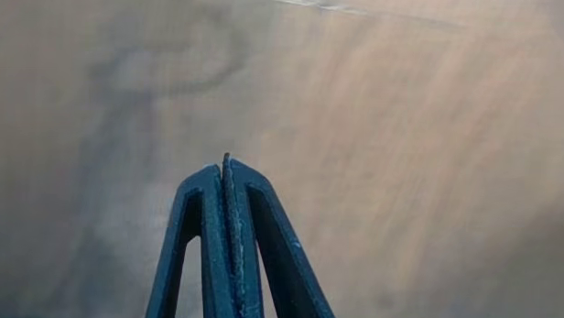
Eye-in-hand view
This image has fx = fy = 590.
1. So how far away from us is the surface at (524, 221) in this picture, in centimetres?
48.3 cm.
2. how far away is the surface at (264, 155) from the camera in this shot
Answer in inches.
17.2 in.
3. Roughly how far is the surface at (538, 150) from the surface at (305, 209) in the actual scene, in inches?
6.7 in.
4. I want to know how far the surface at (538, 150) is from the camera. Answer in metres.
0.458 m.
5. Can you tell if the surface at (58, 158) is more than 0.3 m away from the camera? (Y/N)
Y.
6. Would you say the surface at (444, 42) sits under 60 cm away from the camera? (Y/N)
Y.
